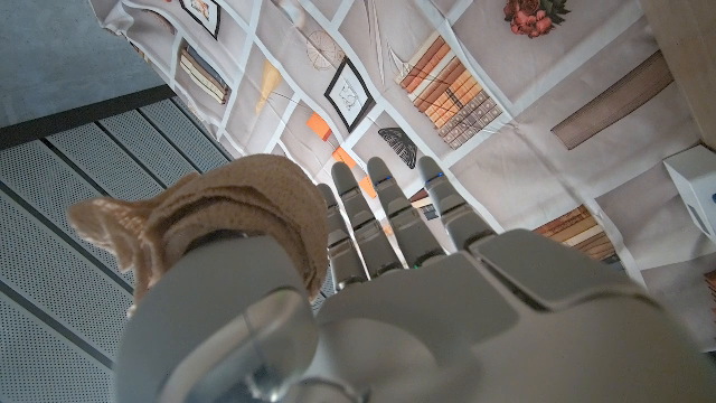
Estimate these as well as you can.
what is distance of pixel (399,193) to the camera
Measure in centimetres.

Close to 13.7 cm.

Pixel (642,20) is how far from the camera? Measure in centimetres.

It's about 34.9 cm away.

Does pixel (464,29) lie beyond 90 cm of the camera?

Nope

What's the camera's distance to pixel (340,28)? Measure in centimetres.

Depth: 50.0 cm.

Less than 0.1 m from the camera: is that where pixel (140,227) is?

Yep

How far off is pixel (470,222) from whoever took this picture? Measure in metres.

Approximately 0.107 m.

